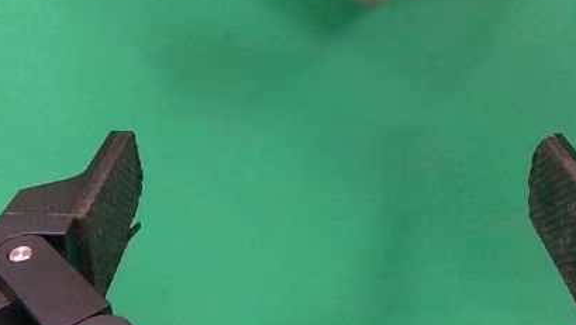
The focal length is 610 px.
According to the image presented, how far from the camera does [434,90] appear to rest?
0.225 meters

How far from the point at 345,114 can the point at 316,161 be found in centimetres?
2.0

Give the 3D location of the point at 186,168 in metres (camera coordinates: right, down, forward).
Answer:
(-0.038, 0.002, 0.233)

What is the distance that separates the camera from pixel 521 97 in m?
0.222

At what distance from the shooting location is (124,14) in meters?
0.233

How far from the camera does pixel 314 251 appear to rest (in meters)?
0.229

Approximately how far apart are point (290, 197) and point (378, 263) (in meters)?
0.040

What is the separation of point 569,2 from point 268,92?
0.117 metres

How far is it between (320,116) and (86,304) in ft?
0.480

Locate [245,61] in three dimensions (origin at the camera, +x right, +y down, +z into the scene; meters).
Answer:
(-0.016, -0.039, 0.231)

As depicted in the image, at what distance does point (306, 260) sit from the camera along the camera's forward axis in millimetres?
229

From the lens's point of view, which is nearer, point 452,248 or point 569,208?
point 569,208

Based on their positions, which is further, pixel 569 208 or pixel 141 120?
pixel 141 120

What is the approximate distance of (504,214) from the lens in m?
0.223

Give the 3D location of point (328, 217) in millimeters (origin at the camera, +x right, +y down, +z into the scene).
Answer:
(15, 20, 228)

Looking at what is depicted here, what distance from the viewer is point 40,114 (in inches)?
9.25

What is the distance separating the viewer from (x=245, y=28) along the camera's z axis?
231 mm

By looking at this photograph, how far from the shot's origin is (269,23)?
9.05 inches

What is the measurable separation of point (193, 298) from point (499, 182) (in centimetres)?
12.1

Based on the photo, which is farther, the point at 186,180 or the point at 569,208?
the point at 186,180

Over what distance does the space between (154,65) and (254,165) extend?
0.177ft
